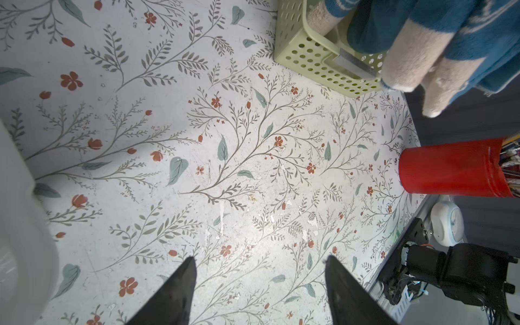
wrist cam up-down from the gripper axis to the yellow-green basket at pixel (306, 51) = 10 cm up.
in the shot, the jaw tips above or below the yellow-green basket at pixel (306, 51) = Below.
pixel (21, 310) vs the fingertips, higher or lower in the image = Lower.
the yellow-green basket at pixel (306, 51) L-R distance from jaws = 7 cm right.
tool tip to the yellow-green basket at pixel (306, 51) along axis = 22 cm.
